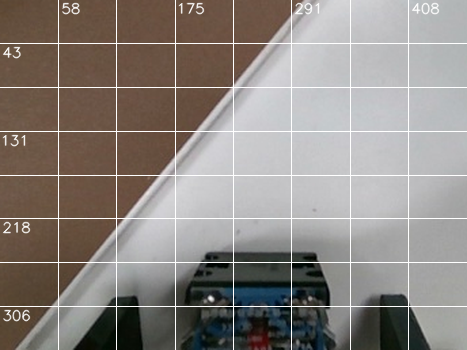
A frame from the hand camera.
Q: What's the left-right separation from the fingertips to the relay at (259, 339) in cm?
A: Probably 0.2 centimeters right.
